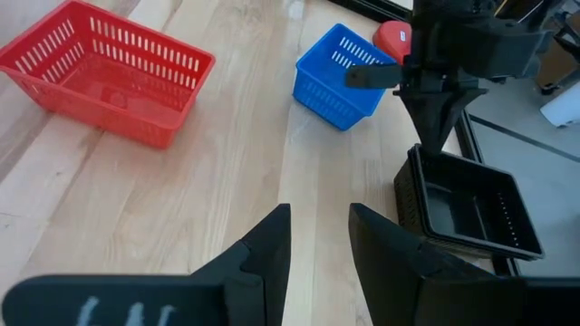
Operator: left/right distance from the fingertips to the black basket at [459, 204]
Robot: 22.0 cm right
Operator: move needed by the fingertips to reach the red basket at [110, 73], gripper frame
Robot: 21.4 cm left / 3.8 cm up / 24.5 cm forward
Operator: Along the direction of approach, how far does the blue basket at [341, 103] lie ahead of the tips?
Robot: 27.4 cm
